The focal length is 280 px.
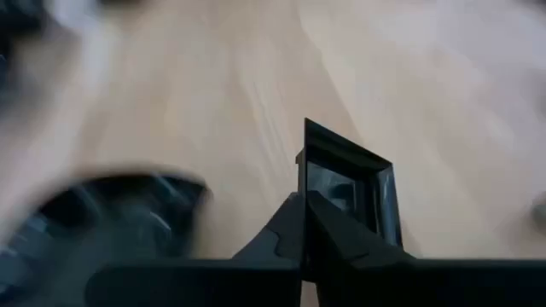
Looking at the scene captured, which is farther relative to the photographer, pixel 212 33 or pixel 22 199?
pixel 212 33

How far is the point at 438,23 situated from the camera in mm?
307

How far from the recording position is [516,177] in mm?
174

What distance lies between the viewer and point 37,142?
19.1 centimetres

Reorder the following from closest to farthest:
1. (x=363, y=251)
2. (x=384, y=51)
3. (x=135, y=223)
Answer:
(x=363, y=251), (x=135, y=223), (x=384, y=51)

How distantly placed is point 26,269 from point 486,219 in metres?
0.238

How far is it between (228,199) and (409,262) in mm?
134

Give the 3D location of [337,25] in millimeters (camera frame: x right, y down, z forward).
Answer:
(69, -143, 302)

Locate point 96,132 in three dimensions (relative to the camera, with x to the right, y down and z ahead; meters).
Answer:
(-0.128, -0.017, 0.198)

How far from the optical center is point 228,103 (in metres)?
0.219

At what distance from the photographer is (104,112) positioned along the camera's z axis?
21.2cm

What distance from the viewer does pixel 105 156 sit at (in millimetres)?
184

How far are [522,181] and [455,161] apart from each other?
0.039m

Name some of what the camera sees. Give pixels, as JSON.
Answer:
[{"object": "small square black plate", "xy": [350, 184]}]

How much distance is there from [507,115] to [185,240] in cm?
24.6

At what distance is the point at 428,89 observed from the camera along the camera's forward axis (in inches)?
9.05

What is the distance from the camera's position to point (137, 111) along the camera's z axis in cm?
21.3

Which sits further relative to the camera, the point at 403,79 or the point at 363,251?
the point at 403,79
